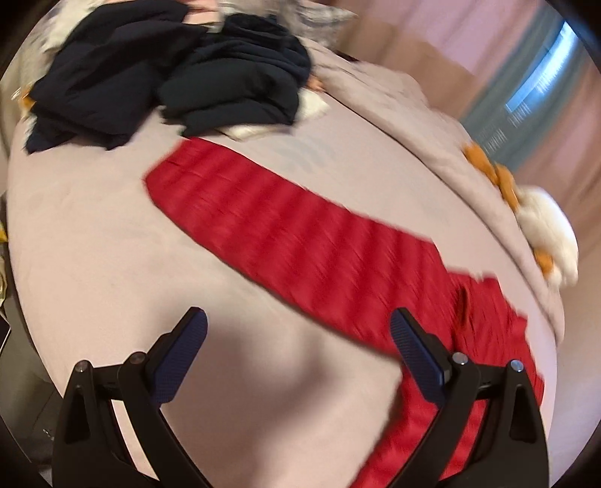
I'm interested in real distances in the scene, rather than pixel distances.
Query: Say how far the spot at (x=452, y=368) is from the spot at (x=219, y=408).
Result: 16.5 centimeters
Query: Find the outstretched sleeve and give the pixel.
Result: (x=286, y=240)
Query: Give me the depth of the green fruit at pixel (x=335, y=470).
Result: green fruit not visible
